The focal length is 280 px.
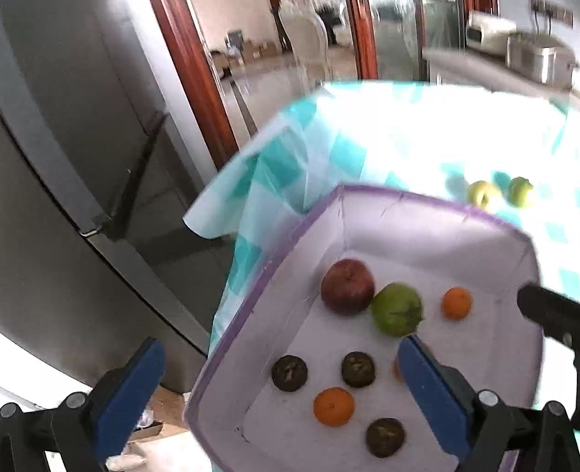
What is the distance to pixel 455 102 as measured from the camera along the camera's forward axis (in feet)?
1.339

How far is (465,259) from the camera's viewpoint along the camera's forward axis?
0.298 meters

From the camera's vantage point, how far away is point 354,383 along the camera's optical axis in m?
0.256

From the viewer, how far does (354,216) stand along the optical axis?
340 mm

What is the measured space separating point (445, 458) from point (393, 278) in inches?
9.15

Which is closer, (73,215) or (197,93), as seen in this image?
(73,215)

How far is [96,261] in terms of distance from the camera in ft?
1.336

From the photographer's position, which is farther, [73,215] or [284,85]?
[284,85]

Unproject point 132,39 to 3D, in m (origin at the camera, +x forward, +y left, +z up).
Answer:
(0.658, 0.502, 0.658)

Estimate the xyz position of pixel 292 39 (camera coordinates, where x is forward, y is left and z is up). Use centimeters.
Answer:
(197.3, -3.0, 165.1)

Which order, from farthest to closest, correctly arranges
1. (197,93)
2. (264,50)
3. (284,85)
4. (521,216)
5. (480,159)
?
(264,50) → (284,85) → (197,93) → (480,159) → (521,216)

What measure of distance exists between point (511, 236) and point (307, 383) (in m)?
0.277

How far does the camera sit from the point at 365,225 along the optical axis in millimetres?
347

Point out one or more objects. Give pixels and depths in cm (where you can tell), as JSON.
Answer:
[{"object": "dark grey fridge", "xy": [30, 164]}, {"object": "small green fruit", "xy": [520, 192], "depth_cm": 37.7}, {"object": "yellow apple", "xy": [481, 192], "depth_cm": 37.8}, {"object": "dark red apple", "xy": [347, 285], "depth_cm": 30.0}, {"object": "green persimmon", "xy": [397, 309], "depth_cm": 27.0}]

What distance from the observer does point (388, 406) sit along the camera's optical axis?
0.245 meters

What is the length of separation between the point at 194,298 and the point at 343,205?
1.484ft

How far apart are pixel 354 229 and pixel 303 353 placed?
166mm

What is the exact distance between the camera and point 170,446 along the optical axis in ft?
2.681
